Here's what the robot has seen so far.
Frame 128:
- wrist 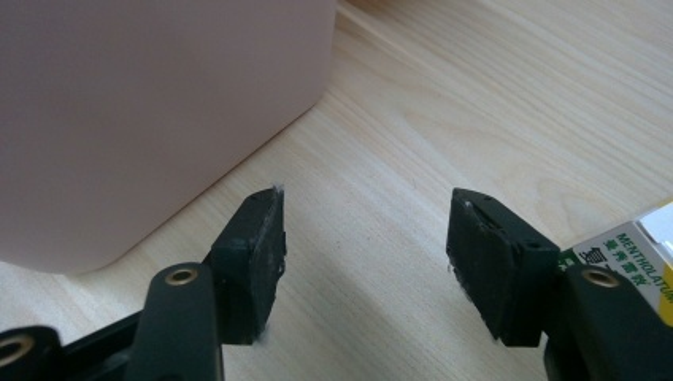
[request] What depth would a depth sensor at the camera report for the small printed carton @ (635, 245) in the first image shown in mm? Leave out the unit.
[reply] 94
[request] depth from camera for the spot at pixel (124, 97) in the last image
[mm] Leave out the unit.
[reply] 94
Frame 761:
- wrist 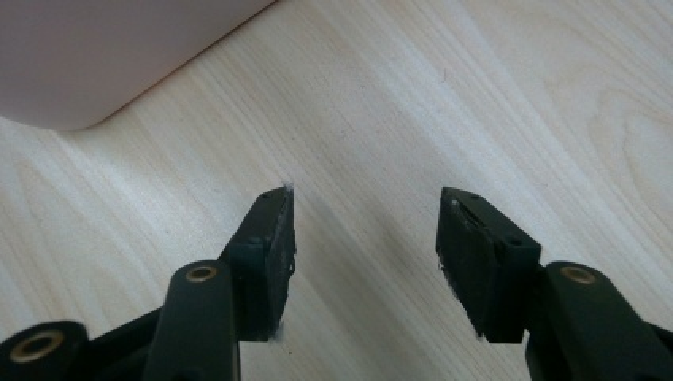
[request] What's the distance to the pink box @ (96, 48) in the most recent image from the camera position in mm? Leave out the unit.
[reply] 102
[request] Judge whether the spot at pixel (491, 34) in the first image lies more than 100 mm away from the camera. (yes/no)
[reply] Yes.
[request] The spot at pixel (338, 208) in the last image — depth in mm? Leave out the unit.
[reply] 129
